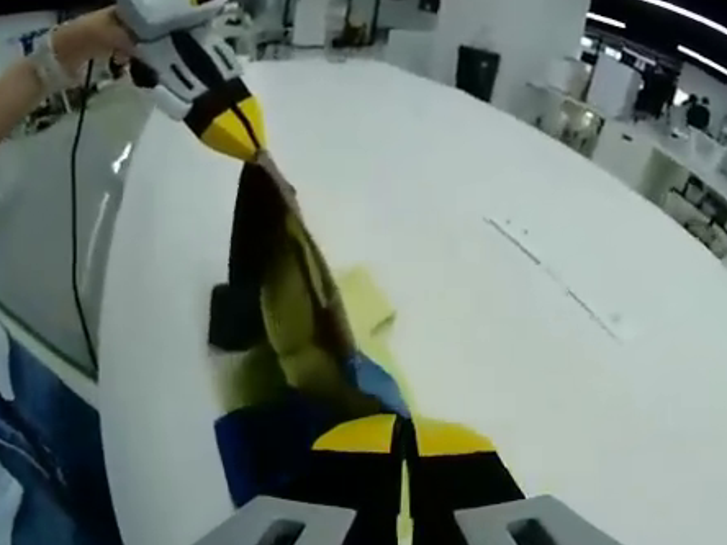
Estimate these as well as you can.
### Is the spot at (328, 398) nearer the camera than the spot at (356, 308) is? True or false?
true

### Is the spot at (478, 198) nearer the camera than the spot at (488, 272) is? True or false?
false

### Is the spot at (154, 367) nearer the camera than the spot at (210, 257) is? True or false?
true

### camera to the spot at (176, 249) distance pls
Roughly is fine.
about 422 mm

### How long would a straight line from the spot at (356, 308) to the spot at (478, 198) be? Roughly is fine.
about 364 mm

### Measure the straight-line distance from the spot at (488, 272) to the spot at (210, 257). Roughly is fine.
about 361 mm

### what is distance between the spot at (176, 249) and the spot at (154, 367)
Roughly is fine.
about 184 mm

